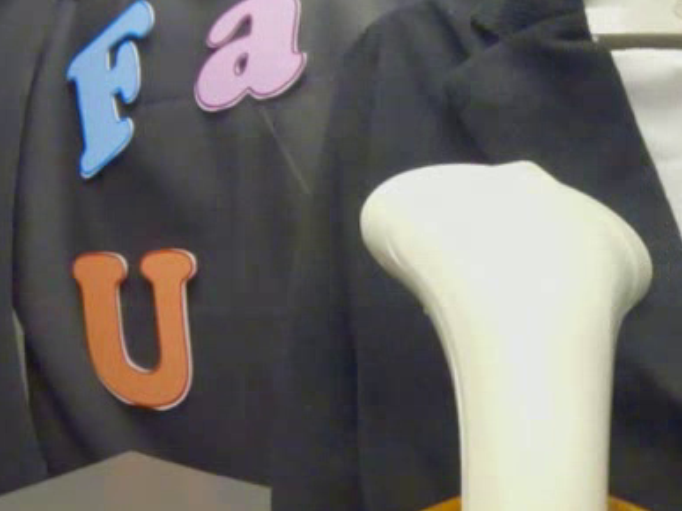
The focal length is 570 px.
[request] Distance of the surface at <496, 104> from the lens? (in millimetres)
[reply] approx. 234 mm
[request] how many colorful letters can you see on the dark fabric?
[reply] three letters
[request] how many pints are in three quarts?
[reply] there are six pints in three quarts.
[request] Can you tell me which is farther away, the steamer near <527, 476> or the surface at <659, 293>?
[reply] the surface at <659, 293>
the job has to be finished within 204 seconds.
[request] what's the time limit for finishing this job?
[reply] the time limit is 204 seconds.
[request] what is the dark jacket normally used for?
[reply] it's worn over a shirt, usually to dress smartly.
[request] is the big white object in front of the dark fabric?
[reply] yes, it is
